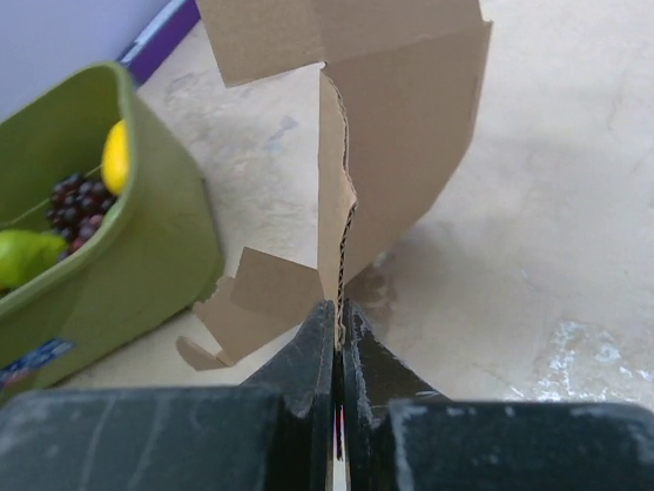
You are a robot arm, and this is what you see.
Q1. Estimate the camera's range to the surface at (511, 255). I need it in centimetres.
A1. 39.8 cm

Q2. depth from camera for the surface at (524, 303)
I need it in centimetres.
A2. 37.5 cm

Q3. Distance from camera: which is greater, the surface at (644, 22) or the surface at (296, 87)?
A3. the surface at (296, 87)

